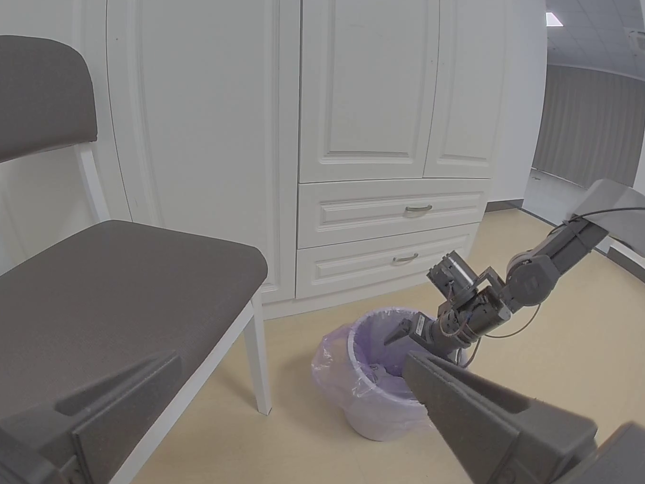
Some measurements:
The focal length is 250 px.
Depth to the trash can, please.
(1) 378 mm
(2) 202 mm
(1)

